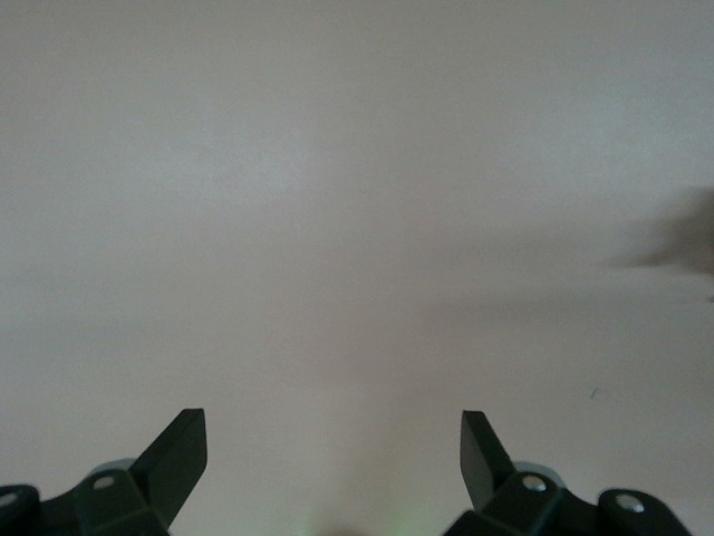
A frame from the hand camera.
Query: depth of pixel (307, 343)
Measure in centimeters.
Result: 63.8 cm
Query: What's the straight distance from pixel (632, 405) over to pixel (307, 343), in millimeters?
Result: 487 mm
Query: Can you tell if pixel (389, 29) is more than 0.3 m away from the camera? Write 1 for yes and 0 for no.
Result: 1
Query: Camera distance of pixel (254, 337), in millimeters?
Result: 641 mm
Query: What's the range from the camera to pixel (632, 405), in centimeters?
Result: 63.1 cm
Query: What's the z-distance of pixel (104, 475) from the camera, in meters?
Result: 0.114 m
